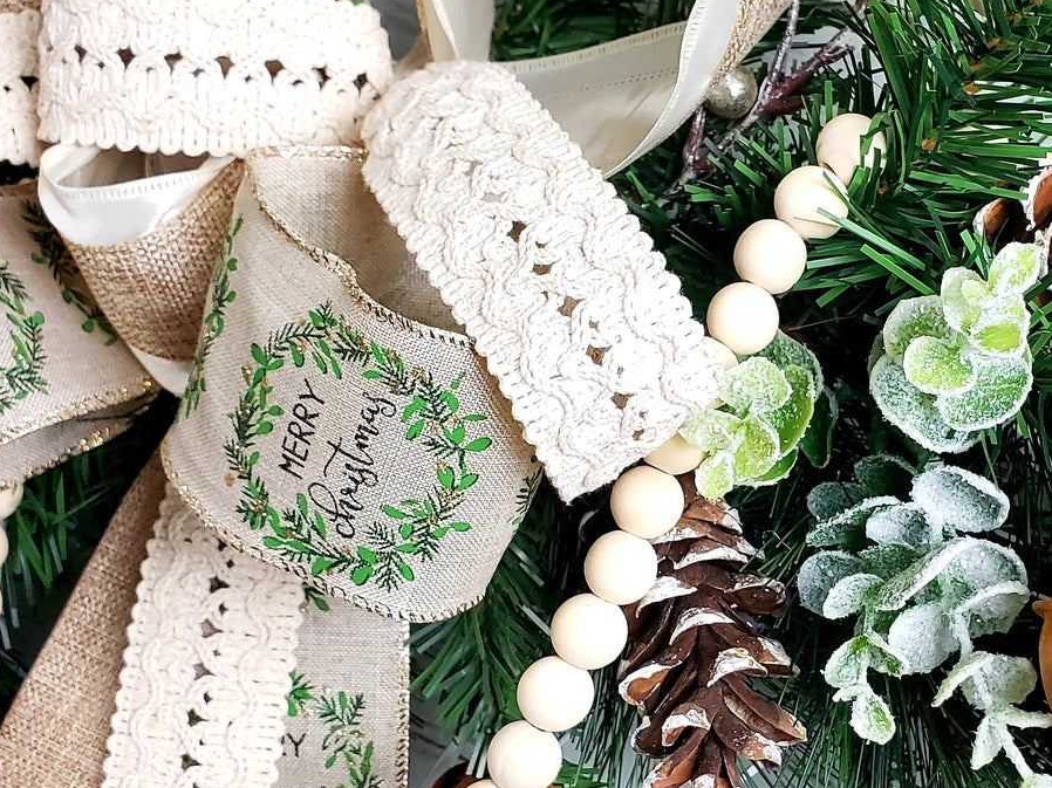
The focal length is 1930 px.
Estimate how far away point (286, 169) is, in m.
0.41
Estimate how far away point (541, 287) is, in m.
0.38
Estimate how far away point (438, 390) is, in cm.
39.1
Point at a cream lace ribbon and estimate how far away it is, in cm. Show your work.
Position in the image: (540, 268)
Edge pixels: (415, 76), (655, 449)
Size in the image = √((655 - 415)² + (449 - 76)²) = 444 px
Real size ≈ 8.8 cm
Distance from the camera = focal length × real size / size in the image = 1930 × 8.8 / 444 = 38.3 cm
